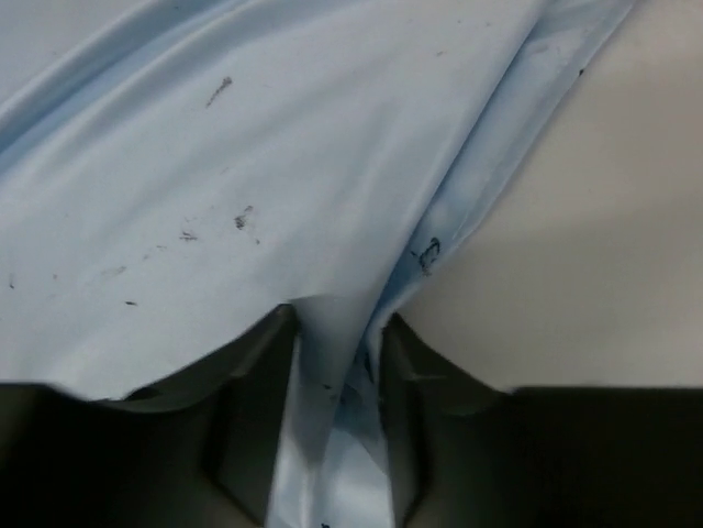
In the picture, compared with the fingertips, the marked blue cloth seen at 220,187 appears higher.
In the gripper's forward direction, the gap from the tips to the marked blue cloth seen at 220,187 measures 50 millimetres.
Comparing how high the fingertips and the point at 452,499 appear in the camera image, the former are higher.
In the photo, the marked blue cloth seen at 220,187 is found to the left of the gripper.
